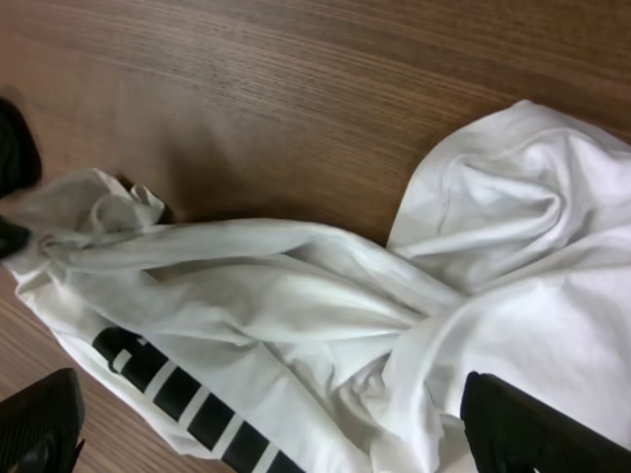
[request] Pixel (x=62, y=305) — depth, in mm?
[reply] 290 mm
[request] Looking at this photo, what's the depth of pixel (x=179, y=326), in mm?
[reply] 274 mm
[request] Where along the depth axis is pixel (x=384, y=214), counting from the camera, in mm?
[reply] 258 mm
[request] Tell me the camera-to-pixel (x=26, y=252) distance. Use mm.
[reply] 270 mm
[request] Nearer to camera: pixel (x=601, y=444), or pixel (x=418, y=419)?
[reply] pixel (x=601, y=444)
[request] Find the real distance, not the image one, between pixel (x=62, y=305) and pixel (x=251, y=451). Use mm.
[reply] 167 mm
